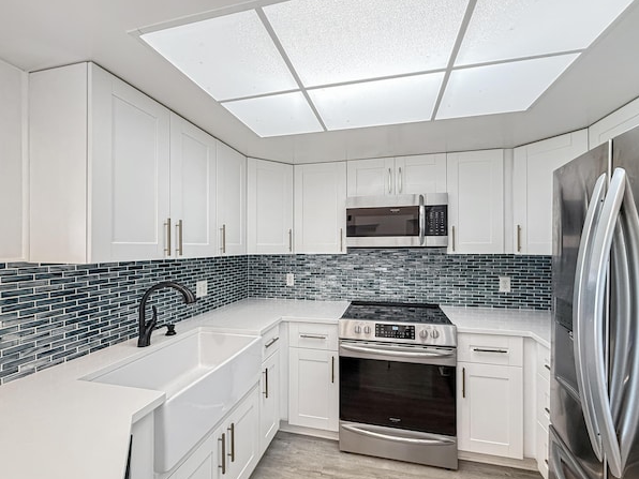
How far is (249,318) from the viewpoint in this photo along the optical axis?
221cm

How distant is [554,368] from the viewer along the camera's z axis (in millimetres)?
1108

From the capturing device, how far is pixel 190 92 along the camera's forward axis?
1.48 meters

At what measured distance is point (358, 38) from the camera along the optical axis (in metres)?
1.07

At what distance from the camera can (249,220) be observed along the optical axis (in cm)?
257

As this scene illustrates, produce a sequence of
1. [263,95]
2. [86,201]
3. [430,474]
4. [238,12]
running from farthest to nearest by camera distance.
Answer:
[430,474], [263,95], [86,201], [238,12]

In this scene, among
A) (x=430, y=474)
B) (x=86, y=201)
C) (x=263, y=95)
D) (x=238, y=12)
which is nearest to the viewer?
(x=238, y=12)

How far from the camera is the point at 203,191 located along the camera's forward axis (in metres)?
1.98

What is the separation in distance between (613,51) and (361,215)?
1.62 meters

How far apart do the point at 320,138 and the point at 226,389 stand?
1.63 meters

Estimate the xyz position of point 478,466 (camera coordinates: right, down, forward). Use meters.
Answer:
(1.07, 1.52, 1.96)

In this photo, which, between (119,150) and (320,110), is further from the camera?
(320,110)

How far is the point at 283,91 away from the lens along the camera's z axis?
57.2 inches

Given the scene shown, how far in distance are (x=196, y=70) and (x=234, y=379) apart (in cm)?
147

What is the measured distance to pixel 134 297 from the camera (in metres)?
1.79

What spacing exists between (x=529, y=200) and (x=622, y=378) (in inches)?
69.3

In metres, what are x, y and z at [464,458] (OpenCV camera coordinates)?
(1.00, 1.51, 2.02)

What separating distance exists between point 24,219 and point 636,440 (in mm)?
2106

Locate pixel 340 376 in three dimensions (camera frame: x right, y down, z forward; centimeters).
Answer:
(15, 98, 213)

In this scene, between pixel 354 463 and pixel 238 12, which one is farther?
pixel 354 463

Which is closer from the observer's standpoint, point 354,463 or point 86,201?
point 86,201

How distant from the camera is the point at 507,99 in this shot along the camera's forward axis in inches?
59.0

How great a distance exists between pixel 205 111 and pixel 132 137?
0.44 m
